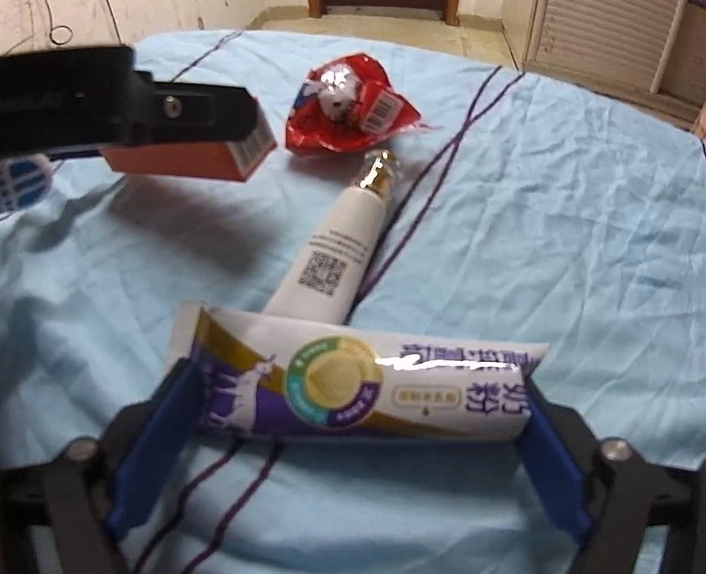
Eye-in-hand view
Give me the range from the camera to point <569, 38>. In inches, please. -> 55.7
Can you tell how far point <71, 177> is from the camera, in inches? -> 7.3
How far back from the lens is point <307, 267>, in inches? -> 5.4
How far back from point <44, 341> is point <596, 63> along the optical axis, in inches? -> 53.1
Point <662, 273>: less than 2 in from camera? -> Nope.
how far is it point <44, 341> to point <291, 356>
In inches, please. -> 4.1
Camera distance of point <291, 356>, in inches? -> 4.3
